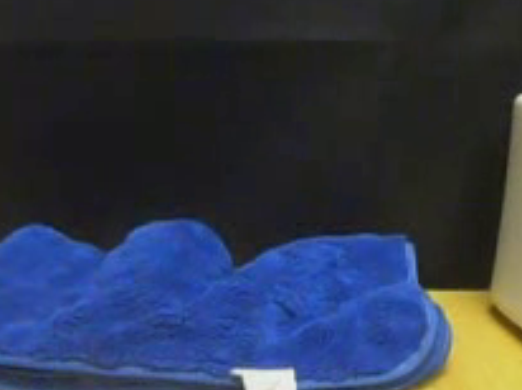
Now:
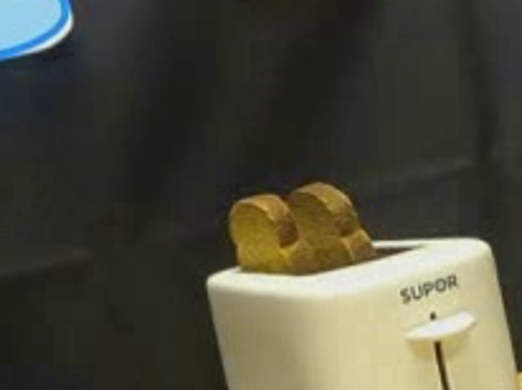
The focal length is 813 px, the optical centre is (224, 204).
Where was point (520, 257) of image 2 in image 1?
out of view
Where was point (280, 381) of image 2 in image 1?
out of view
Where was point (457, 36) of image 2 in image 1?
out of view
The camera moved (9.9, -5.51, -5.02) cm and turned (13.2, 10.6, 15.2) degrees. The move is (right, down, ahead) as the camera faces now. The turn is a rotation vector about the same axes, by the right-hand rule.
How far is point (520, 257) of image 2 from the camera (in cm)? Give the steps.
In image 1: out of view, so can't triangulate
Depth by eye: about 73.0 cm
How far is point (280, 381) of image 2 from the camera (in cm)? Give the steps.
In image 1: out of view, so can't triangulate
Depth by eye: about 46.1 cm
